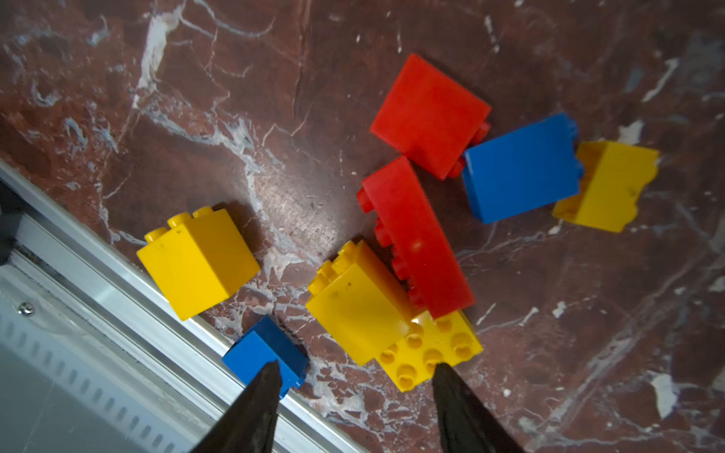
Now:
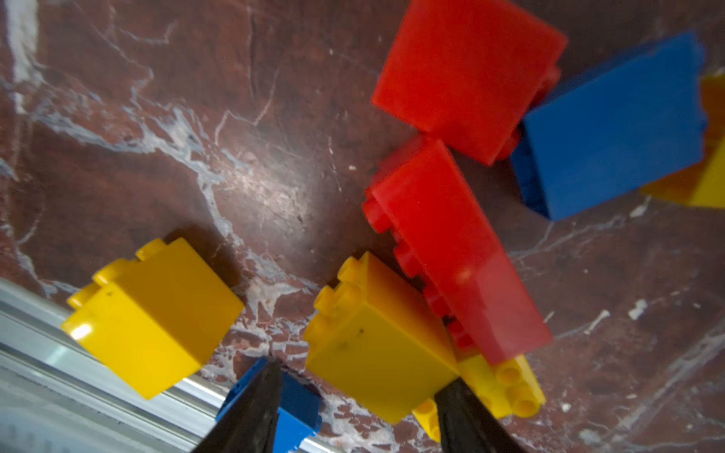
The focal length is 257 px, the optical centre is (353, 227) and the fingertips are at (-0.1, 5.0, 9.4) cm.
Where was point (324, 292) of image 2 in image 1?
[324, 264]
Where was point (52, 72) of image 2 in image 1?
[163, 84]
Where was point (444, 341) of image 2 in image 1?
[406, 302]
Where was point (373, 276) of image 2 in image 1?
[363, 252]
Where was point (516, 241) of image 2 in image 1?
[467, 241]
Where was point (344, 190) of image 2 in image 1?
[346, 188]
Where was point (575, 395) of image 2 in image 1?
[514, 381]
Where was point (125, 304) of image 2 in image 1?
[188, 241]
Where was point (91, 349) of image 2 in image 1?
[154, 273]
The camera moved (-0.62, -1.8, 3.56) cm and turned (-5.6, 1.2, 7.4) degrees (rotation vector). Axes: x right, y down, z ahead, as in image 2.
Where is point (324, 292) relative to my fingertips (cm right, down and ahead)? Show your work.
Same point in image 1: (324, 264)
Lens distortion: small
Corrected for the turn = (324, 264) rotated by (5.6, -1.2, -7.4) degrees = (322, 242)
Disparity in y = 242 - 292 = -50 px
Pixels from centre = 242 - 227 = 15 px
Depth = (focal length * move down - pixels from centre * move ahead) / disparity = (257 * (-1.8) - 15 * 3.56) / (-50) = (-462.6 - 53.4) / (-50) = -516 / (-50) = 10.3 cm
Right of the camera ≈ -1.2 cm
Down from the camera ≈ 2.4 cm
From the fingertips = (right, down, depth) - fingertips = (-1.2, 2.4, 10.3) - (-0.1, 5.0, 9.4) = (-1.1, -2.6, 0.9) cm
Would closing now pinch that exact spot? no
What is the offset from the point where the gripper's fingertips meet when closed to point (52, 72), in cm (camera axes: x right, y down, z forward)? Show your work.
Same point in image 1: (163, 84)
Lens distortion: small
Corrected for the turn = (163, 84) rotated by (5.6, -1.2, -7.4) degrees = (123, 75)
Disparity in x = 123 - 52 = 71 px
Pixels from centre = 123 - 353 = -230 px
Depth = (focal length * move right - pixels from centre * move ahead) / disparity = (257 * (-0.62) - (-230) * 3.56) / 71 = (-159.34 - (-818.8)) / 71 = 659.46 / 71 = 9.3 cm
Right of the camera ≈ -10.9 cm
Down from the camera ≈ -5.3 cm
From the fingertips = (right, down, depth) - fingertips = (-10.9, -5.3, 9.3) - (-0.1, 5.0, 9.4) = (-10.8, -10.3, -0.1) cm
Would closing now pinch that exact spot? no
